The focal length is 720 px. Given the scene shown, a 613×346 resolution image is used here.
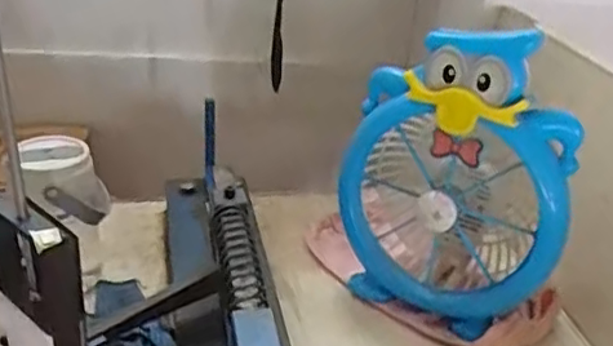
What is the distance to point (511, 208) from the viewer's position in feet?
2.547

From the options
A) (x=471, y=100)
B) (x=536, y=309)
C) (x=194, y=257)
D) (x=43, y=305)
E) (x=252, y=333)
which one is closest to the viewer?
(x=43, y=305)

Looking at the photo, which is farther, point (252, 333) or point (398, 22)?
point (398, 22)

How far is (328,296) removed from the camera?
2.532 ft

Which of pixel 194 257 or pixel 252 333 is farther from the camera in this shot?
pixel 194 257

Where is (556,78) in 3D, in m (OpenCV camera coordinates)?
(0.296, -0.112, 0.847)

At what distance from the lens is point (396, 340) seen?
0.715 metres

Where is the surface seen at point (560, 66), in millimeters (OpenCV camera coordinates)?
(298, -125, 838)

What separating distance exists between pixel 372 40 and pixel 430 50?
0.561 m

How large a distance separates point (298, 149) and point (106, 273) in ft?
2.165

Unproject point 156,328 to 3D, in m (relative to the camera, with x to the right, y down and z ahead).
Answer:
(-0.143, 0.148, 0.684)

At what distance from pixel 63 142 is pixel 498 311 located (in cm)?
46.6

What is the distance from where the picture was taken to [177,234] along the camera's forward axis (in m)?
0.879

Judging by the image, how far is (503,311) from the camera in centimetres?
70.7

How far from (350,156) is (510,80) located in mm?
175

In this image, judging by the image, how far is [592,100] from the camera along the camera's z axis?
0.719 metres

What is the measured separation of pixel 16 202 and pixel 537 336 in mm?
539

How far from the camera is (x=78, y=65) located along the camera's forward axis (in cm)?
125.6

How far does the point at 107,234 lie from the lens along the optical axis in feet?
2.879

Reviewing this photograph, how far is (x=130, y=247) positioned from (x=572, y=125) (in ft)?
1.757

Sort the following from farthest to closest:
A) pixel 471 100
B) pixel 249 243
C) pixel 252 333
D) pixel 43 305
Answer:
1. pixel 471 100
2. pixel 249 243
3. pixel 252 333
4. pixel 43 305

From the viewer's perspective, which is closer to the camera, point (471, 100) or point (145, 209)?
point (471, 100)

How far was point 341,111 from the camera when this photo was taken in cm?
136.5
